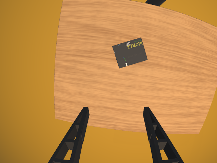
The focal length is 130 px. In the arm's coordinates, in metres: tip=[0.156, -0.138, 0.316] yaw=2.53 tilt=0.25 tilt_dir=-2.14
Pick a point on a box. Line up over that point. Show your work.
Box: at (130, 52)
Spot straight below the gripper: (116, 67)
Offset right in the image: about 0.042 m
Offset up in the image: about 0.053 m
Image right, in the arm's axes = (cos(yaw), sin(yaw)) = (cos(2.53), sin(2.53)) = (-0.819, 0.574)
Image up, in the arm's axes = (-sin(yaw), cos(yaw)) = (-0.574, -0.819)
Move = offset right * image right + offset up * image up = 0.042 * (-0.819, 0.574) + 0.053 * (-0.574, -0.819) = (-0.065, -0.019) m
New position = tip + move = (0.156, -0.138) + (-0.065, -0.019) = (0.091, -0.157) m
Length of the move = sqrt((-0.065)^2 + (-0.019)^2) = 0.068 m
Already lined up (within 0.02 m)? 0.068 >= 0.02, so no
